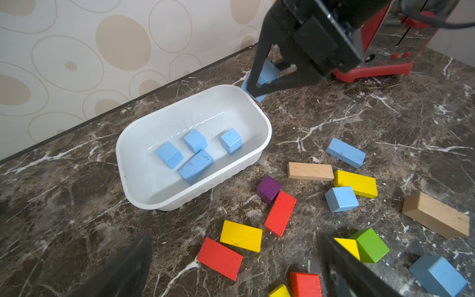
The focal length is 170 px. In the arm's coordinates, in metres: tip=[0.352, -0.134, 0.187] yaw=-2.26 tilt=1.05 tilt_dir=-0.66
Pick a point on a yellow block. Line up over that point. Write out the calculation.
Yellow block: at (241, 235)
Going straight down, the gripper lands at: (242, 254)
Error right in the picture ≈ 0.000 m
Error up in the picture ≈ 0.022 m
Picture right, in the arm's axes = (cos(yaw), sin(yaw)) = (cos(-2.26), sin(-2.26)) = (-0.636, -0.772)
Picture up, in the arm's axes = (-sin(yaw), cos(yaw)) = (0.772, -0.636)
Move = error right × picture right + error up × picture up = 0.000 × (-0.636, -0.772) + 0.022 × (0.772, -0.636) = (0.017, -0.014) m
Target = tip + move = (0.352, -0.134) + (0.017, -0.014) = (0.369, -0.148) m
Distance to move = √(0.017² + (-0.014)²) = 0.022 m
Already lined up (within 0.02 m)? 0.022 ≥ 0.02, so no
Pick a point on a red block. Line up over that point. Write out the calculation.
Red block: at (219, 258)
Going straight down, the gripper lands at: (242, 254)
Error right in the picture ≈ -0.032 m
Error up in the picture ≈ -0.004 m
Picture right, in the arm's axes = (cos(yaw), sin(yaw)) = (cos(-2.26), sin(-2.26)) = (-0.636, -0.772)
Picture up, in the arm's axes = (-sin(yaw), cos(yaw)) = (0.772, -0.636)
Move = error right × picture right + error up × picture up = -0.032 × (-0.636, -0.772) + (-0.004) × (0.772, -0.636) = (0.017, 0.027) m
Target = tip + move = (0.352, -0.134) + (0.017, 0.027) = (0.369, -0.107) m
Distance to move = √(0.017² + 0.027²) = 0.032 m
Already lined up (within 0.02 m)? 0.032 ≥ 0.02, so no
